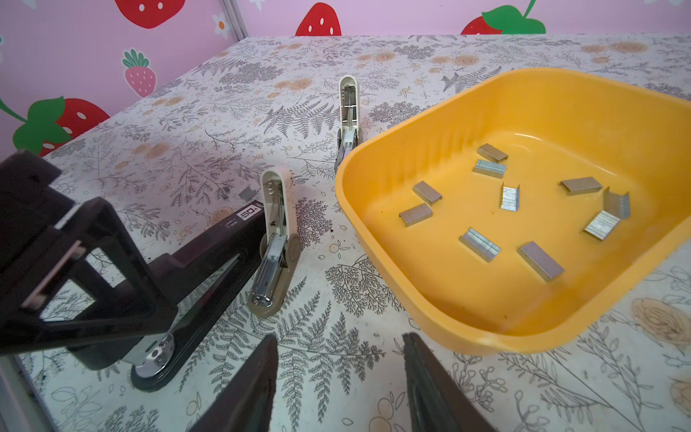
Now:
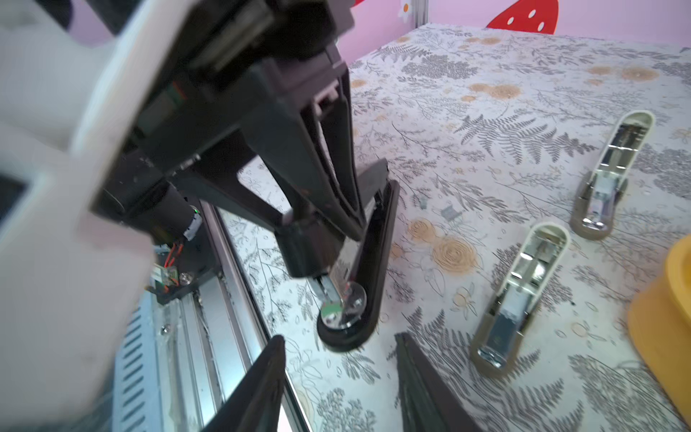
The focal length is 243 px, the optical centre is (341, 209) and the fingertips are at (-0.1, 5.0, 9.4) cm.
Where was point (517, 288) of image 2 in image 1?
[279, 233]
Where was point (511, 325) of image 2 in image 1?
[273, 264]
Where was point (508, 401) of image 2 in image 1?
[279, 329]
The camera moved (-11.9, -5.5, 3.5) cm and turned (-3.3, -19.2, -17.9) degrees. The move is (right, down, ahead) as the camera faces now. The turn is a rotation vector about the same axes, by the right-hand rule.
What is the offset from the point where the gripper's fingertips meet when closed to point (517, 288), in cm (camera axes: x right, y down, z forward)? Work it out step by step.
Same point in image 1: (279, 233)
Lens distortion: small
Without the rotation = (279, 233) rotated by (3.3, 19.2, 17.9) degrees = (359, 211)
Shift in x = 359 - 517 = -158 px
Pixels from centre = 359 - 341 = 18 px
Depth = (focal length × move right - pixels from centre × move ahead) / shift = (243 × (-11.9) - 18 × 3.5) / (-158) = (-2891.7 - 63) / (-158) = -2954.7 / (-158) = 18.7 cm
Right of the camera ≈ 13.6 cm
Down from the camera ≈ 5.7 cm
From the fingertips = (right, down, depth) - fingertips = (13.6, 5.7, 18.7) - (-0.1, 5.0, 9.4) = (13.7, 0.7, 9.3) cm
Would the fingertips close on that exact spot? no
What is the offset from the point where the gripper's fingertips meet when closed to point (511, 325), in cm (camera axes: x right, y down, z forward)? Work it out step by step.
Same point in image 1: (273, 264)
Lens distortion: small
Without the rotation = (273, 264) rotated by (3.3, 19.2, 17.9) degrees = (344, 238)
Shift in x = 344 - 511 = -167 px
Pixels from centre = 344 - 341 = 3 px
Depth = (focal length × move right - pixels from centre × move ahead) / shift = (243 × (-11.9) - 3 × 3.5) / (-167) = (-2891.7 - 10.5) / (-167) = -2902.2 / (-167) = 17.4 cm
Right of the camera ≈ 12.2 cm
Down from the camera ≈ 7.8 cm
From the fingertips = (right, down, depth) - fingertips = (12.2, 7.8, 17.4) - (-0.1, 5.0, 9.4) = (12.3, 2.8, 8.0) cm
Would the fingertips close on that exact spot? no
